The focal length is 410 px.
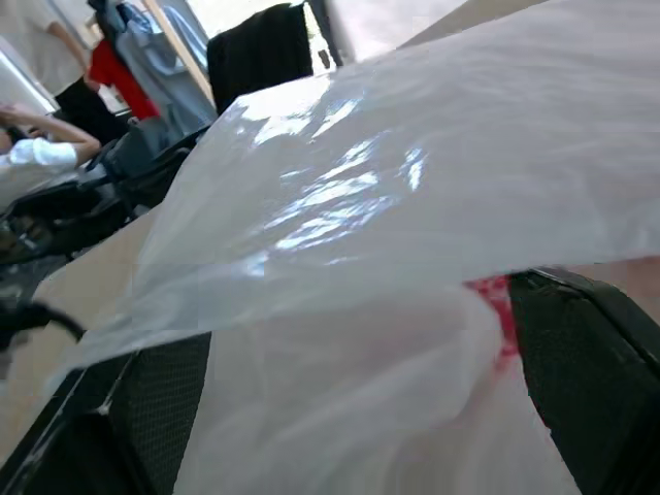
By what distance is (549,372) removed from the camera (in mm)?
79

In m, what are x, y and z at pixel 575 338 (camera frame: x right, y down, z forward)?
(0.044, 0.016, 0.071)

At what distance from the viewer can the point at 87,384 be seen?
6.1 centimetres

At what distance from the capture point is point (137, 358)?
0.214 feet

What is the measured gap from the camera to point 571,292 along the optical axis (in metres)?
0.073

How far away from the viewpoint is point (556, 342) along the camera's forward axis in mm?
76

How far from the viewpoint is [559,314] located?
0.075m

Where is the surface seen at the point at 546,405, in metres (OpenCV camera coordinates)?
(0.044, 0.032, 0.081)

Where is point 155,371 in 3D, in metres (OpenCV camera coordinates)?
(-0.028, 0.021, 0.068)

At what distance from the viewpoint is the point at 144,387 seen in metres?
0.065

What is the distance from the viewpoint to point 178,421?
0.243 feet

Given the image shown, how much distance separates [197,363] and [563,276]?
7.4 cm

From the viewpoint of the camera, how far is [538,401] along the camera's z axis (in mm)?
84

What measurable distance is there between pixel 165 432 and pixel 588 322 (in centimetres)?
7.4

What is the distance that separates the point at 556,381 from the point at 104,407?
0.078 m
